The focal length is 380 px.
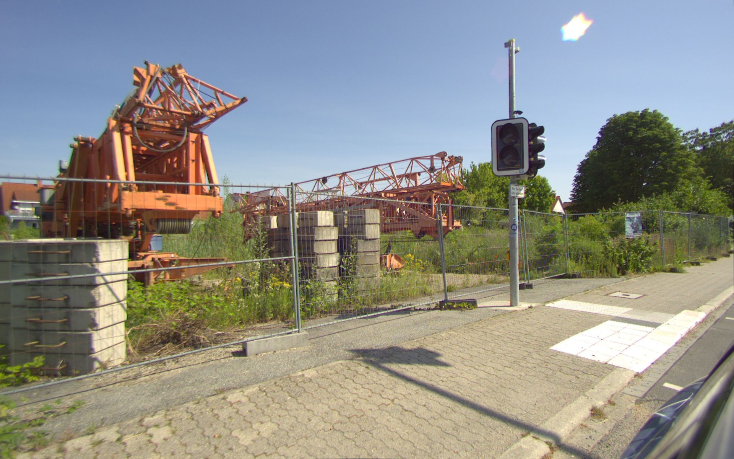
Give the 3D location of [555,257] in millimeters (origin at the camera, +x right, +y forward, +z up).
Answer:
(7070, 13858, -1154)

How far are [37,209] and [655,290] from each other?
14336 mm

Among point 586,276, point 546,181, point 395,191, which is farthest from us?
point 546,181

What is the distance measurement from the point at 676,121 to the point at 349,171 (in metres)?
45.3

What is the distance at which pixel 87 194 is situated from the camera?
1293 cm

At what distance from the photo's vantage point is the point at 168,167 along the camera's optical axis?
6.17m

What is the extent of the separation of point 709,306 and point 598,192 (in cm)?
4528

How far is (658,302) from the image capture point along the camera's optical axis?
7.09m

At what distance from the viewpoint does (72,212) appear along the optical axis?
23.9 ft

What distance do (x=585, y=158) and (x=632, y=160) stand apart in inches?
656

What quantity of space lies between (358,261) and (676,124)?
48.2m

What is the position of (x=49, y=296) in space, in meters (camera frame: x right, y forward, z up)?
(-3.46, 4.20, -0.76)

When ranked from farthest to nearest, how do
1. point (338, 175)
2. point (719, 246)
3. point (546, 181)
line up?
point (546, 181) → point (719, 246) → point (338, 175)

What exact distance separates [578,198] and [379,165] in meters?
56.0

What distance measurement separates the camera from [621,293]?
805 cm

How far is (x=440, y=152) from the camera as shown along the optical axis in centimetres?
1179

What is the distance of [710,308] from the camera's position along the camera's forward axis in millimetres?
6583

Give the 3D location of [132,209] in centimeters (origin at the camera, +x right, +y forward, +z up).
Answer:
(-274, 453, 19)

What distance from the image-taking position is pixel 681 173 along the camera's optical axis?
39059mm

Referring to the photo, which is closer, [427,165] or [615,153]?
[427,165]

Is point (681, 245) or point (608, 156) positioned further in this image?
point (608, 156)

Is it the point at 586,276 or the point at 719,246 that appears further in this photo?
the point at 719,246

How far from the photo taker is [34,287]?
13.8 feet
